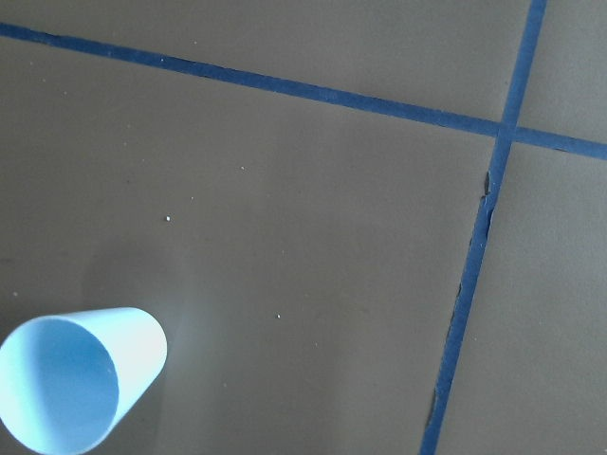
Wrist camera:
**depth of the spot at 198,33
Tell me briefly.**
Its depth is about 0.32 m.

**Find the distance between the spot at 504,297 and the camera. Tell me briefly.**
Roughly 0.29 m.

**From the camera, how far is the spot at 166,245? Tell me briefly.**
Estimated at 0.32 m.

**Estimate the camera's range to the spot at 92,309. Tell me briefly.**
It's about 0.33 m away.

